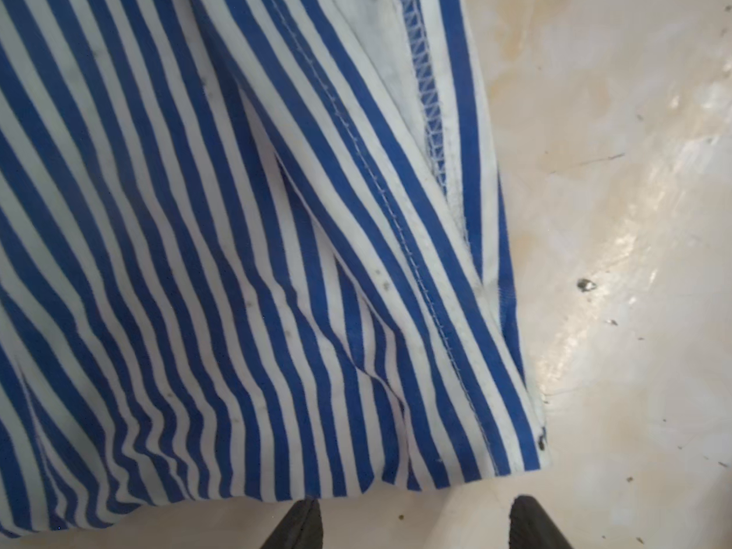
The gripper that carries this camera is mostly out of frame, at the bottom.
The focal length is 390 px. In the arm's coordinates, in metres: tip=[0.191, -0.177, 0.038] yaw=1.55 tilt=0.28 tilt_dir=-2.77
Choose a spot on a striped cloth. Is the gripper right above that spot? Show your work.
Striped cloth: pixel (181, 282)
Spot straight below the gripper: (417, 459)
Offset right in the image ≈ -0.072 m
Offset up in the image ≈ 0.052 m
Image right, in the arm's axes = (cos(yaw), sin(yaw)) = (cos(1.55), sin(1.55)) = (0.021, 1.000)
Image up, in the arm's axes = (-sin(yaw), cos(yaw)) = (-1.000, 0.021)
Move = offset right * image right + offset up * image up = -0.072 * (0.021, 1.000) + 0.052 * (-1.000, 0.021) = (-0.054, -0.071) m
Target = tip + move = (0.191, -0.177) + (-0.054, -0.071) = (0.137, -0.248) m
Distance to move = sqrt((-0.054)^2 + (-0.071)^2) = 0.089 m
Lined up (within 0.02 m)? 0.089 >= 0.02, so no
